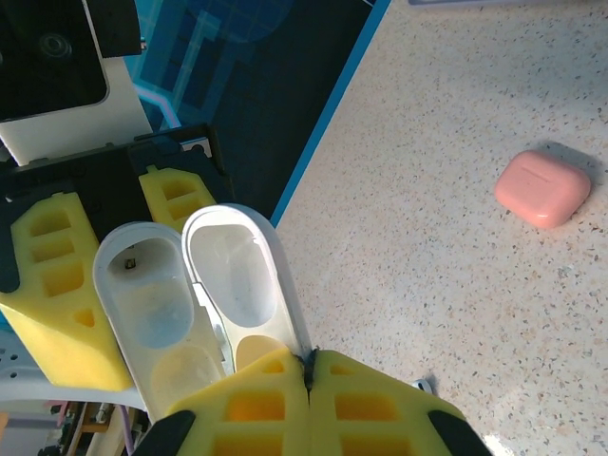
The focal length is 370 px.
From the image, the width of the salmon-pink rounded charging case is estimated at 5.5 cm.
